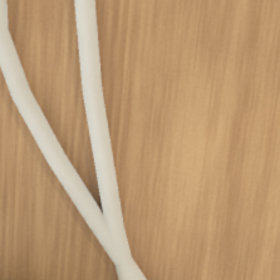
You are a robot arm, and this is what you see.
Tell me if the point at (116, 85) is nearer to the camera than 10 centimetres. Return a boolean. False
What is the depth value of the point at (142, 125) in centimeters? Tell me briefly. Around 21 centimetres.
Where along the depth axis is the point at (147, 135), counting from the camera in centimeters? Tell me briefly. Roughly 21 centimetres.
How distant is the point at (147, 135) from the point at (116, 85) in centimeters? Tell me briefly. Just about 2 centimetres.
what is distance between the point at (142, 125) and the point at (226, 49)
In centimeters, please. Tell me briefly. Roughly 4 centimetres.
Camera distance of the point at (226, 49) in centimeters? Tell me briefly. 20 centimetres or so.
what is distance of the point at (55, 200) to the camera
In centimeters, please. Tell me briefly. The camera is 22 centimetres from the point at (55, 200).
